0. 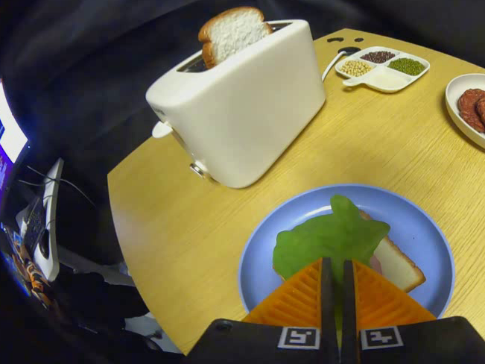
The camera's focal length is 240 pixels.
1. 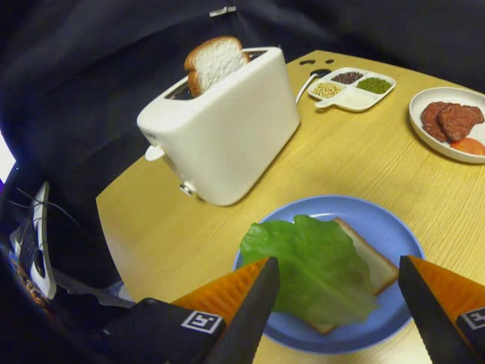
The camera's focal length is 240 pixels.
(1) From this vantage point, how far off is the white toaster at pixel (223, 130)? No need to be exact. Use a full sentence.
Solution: The white toaster at pixel (223, 130) lies at roughly 28 cm from the camera.
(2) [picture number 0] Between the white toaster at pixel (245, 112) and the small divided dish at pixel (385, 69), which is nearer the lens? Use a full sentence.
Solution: Between the small divided dish at pixel (385, 69) and the white toaster at pixel (245, 112), the lens is nearest to the white toaster.
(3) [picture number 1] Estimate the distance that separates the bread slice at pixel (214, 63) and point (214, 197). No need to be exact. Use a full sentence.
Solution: The bread slice at pixel (214, 63) and point (214, 197) are 20 cm apart.
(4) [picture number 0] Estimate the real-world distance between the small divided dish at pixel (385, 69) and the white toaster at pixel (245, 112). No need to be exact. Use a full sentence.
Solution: The segment joining the small divided dish at pixel (385, 69) and the white toaster at pixel (245, 112) has a length of 29 cm.
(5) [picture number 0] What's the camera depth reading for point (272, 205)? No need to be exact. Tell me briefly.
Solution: The distance between the lens and point (272, 205) is 29 cm.
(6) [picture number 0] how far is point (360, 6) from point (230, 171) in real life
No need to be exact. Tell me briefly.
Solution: The Euclidean distance from point (230, 171) to point (360, 6) measures 65 cm.
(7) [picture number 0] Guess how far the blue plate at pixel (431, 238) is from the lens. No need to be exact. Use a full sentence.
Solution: The estimated depth of the blue plate at pixel (431, 238) from the camera is 16 cm.
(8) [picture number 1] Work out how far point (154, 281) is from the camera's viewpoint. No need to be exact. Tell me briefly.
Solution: Looking through the camera, point (154, 281) is about 31 cm away.
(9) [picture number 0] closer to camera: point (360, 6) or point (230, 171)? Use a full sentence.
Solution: Point (360, 6) and point (230, 171) differ in depth, and the closer of them is point (230, 171).
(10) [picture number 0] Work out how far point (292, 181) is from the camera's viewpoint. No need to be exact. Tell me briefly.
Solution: Measured from the camera, point (292, 181) is 30 cm away.
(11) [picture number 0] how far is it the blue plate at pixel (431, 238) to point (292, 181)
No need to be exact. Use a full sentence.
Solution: The blue plate at pixel (431, 238) and point (292, 181) sit about 18 cm from each other.
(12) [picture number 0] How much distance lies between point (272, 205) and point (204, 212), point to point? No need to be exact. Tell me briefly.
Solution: The estimated distance from point (204, 212) to point (272, 205) is 10 cm.
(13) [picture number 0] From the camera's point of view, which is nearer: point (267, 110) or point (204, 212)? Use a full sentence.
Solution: From the camera's viewpoint, the closer of point (267, 110) and point (204, 212) is point (267, 110).
